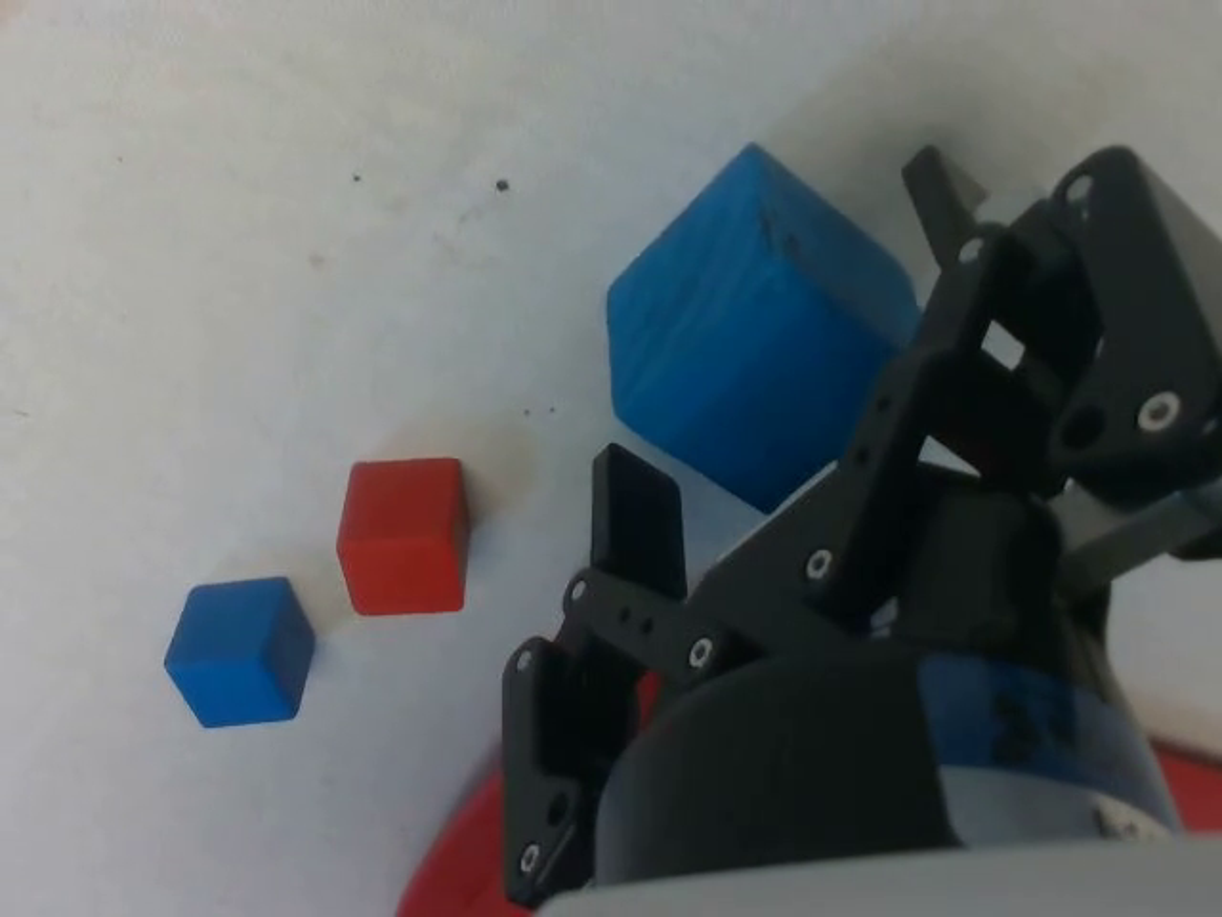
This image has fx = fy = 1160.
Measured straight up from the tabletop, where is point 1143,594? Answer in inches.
0 inches.
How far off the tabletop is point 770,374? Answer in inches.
2 inches.
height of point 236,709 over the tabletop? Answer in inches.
1 inch.
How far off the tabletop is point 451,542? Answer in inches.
1 inch.
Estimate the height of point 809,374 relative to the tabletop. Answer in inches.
2 inches.
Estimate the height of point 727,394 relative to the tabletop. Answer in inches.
2 inches.
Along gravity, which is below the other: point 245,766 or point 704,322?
Point 245,766.
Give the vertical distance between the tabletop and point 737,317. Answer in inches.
2 inches.
